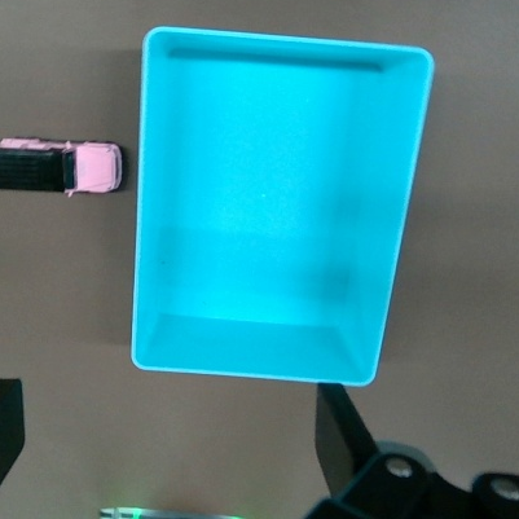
If I want the fingers aimed exactly at the turquoise bin located at (280,140), how do I shift them without going forward, in cm?

Right 9.1 cm, up 9.0 cm.

Estimate how much forward motion is left before the fingertips draw level with the turquoise bin located at (280,140). (Unit: cm)

~37.7 cm.

